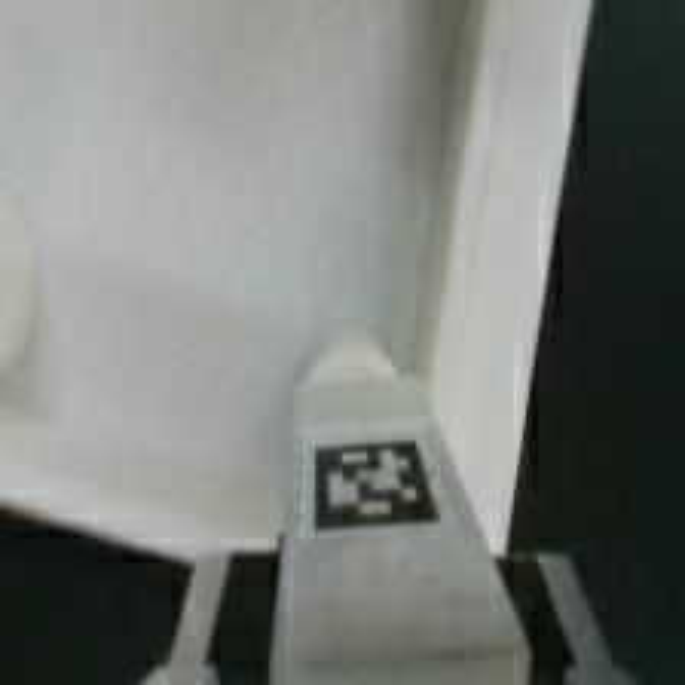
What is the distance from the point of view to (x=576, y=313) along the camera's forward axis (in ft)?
0.54

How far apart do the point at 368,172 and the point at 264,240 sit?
0.04 meters

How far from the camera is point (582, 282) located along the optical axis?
0.16 meters

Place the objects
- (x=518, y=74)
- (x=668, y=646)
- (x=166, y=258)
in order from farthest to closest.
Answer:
(x=668, y=646) → (x=166, y=258) → (x=518, y=74)

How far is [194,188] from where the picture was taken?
15.1 cm

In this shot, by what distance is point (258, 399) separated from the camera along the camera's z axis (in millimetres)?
157

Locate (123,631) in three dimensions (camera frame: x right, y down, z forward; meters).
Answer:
(-0.074, 0.055, 0.161)

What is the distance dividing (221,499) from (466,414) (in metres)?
0.07

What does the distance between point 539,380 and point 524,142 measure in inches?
2.10

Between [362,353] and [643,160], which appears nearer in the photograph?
[362,353]

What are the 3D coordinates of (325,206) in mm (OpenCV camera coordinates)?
(-7, -24, 154)

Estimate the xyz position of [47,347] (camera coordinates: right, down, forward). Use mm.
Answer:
(-93, 2, 151)

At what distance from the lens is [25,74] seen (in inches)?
5.68

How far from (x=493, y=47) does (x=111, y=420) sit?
0.13 meters

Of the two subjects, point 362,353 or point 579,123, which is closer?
point 362,353

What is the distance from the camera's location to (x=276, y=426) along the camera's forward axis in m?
0.16

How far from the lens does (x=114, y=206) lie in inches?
5.87

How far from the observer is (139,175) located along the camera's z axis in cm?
14.9

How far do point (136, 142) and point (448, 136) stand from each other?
0.10 metres

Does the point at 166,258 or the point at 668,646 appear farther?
the point at 668,646

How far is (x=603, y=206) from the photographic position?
162mm

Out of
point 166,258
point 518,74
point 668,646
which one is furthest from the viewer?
point 668,646
